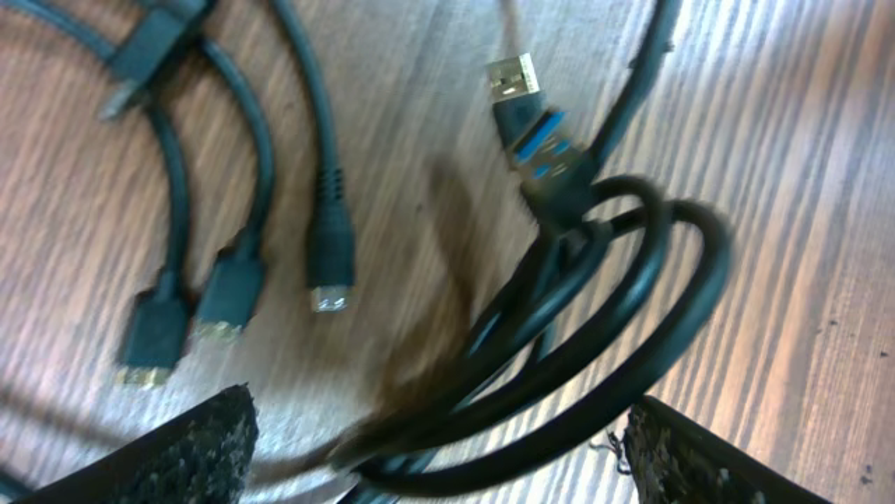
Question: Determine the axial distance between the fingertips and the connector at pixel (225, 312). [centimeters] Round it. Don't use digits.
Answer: Four centimetres.

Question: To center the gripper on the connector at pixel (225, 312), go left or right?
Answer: Left.

